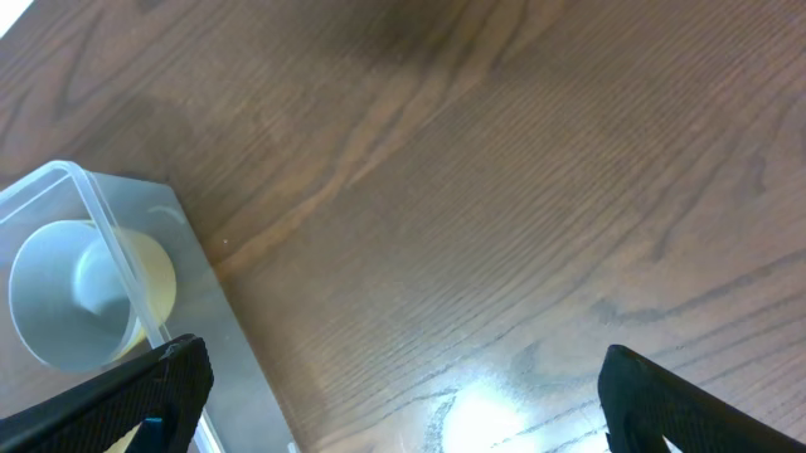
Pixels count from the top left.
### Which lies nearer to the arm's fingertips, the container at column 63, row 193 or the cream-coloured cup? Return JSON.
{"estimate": "container"}

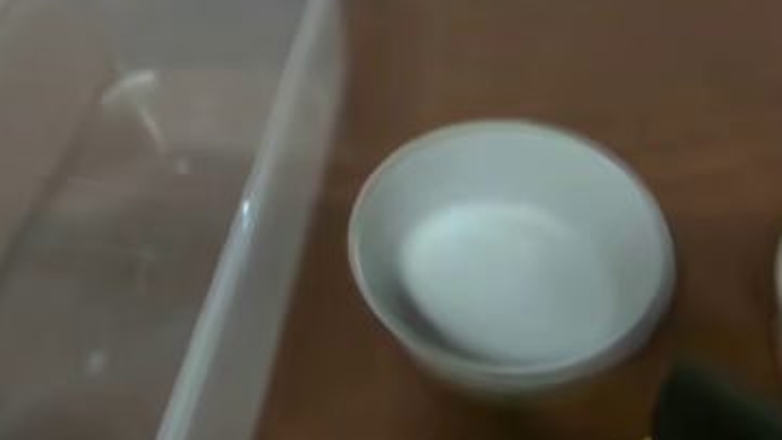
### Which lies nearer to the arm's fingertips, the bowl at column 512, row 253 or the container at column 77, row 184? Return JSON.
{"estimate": "bowl"}

